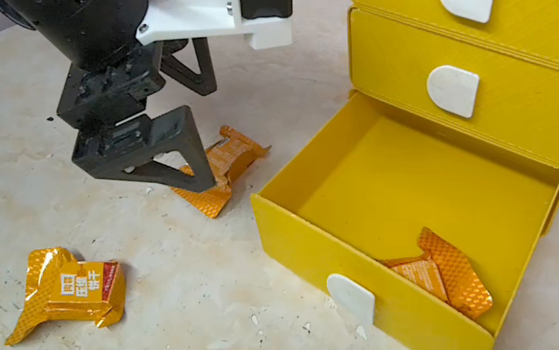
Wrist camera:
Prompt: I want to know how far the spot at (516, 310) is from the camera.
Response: 34.1 centimetres

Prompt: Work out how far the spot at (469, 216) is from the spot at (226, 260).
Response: 20.9 centimetres

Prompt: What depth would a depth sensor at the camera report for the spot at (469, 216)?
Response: 39.9 centimetres

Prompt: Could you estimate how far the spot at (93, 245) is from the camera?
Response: 43.0 centimetres

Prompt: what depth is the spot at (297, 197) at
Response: 41.3 centimetres

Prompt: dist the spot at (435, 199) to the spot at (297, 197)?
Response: 12.3 centimetres

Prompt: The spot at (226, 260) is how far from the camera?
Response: 40.4 centimetres

